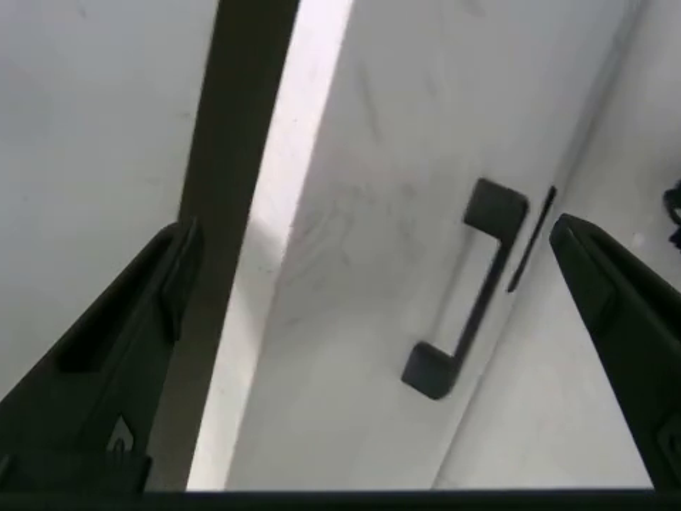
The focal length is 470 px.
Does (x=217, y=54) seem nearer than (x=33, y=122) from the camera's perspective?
No

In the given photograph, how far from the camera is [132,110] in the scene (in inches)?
4.61

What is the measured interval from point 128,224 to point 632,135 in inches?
22.38

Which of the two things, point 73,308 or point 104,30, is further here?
point 73,308

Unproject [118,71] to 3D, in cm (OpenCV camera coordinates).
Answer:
(-5.3, -4.4, 11.1)

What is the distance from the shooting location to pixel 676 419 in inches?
3.20

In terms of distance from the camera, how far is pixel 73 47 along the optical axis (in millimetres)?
103

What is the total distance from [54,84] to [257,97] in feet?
0.173

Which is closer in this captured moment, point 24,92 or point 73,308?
point 24,92

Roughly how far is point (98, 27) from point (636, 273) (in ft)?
0.432

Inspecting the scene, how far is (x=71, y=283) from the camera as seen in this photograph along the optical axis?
12.4cm

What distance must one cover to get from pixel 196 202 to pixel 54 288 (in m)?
0.044

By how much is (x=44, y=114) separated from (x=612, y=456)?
2.069ft

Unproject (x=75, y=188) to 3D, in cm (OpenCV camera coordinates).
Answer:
(-6.6, -1.7, 11.5)

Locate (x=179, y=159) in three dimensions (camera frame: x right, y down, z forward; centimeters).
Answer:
(-4.5, -2.7, 13.1)

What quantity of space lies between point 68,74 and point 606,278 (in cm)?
12.9

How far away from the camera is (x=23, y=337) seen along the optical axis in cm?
12.1

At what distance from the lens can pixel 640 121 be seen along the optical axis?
51.5cm

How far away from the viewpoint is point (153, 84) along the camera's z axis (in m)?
0.118

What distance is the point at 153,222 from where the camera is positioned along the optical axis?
0.133 m

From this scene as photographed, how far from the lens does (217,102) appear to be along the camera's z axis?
0.430 feet
